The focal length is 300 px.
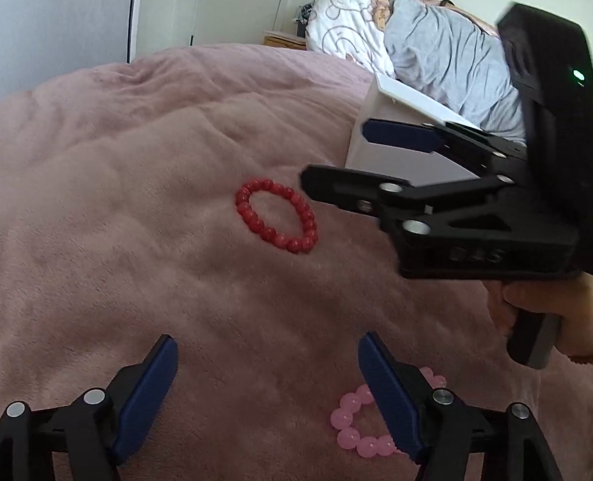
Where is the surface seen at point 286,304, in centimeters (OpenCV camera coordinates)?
(-0.6, 3.8, 17.2)

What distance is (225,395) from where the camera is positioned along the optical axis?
0.121 meters

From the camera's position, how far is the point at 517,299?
134 millimetres

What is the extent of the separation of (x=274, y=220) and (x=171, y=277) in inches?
3.54

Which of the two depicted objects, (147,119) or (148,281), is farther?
(147,119)

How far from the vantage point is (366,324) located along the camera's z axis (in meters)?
0.181

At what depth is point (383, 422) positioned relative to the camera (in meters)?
0.140

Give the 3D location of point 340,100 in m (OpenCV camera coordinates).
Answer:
(0.081, -0.243, 0.474)

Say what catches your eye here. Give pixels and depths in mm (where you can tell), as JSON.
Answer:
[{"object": "white jewelry box", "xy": [389, 155], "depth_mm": 269}, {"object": "grey quilt", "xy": [432, 45], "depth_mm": 786}, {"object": "red bead bracelet", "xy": [278, 216]}, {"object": "pink bead bracelet", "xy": [352, 425]}, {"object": "pink blanket", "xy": [94, 218], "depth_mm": 152}]

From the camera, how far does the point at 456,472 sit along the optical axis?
0.043 meters

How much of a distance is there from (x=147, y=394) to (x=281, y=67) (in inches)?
21.69

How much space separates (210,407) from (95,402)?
64 millimetres

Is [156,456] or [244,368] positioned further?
[244,368]

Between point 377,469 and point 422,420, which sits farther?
point 377,469

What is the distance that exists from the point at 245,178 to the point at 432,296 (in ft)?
0.579

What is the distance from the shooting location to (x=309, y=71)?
558 mm

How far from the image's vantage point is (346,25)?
819mm

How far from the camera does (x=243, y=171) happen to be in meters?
0.239
